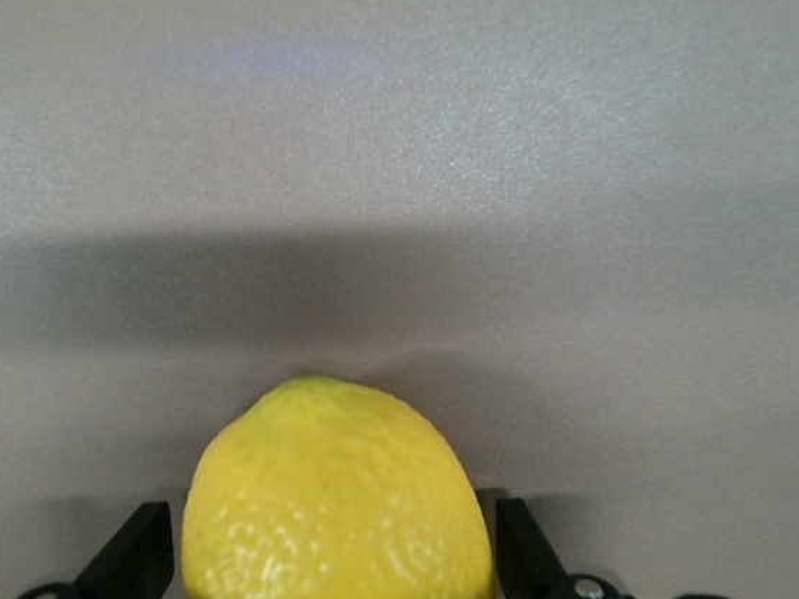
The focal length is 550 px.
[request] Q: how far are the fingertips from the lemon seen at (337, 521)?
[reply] about 70 millimeters
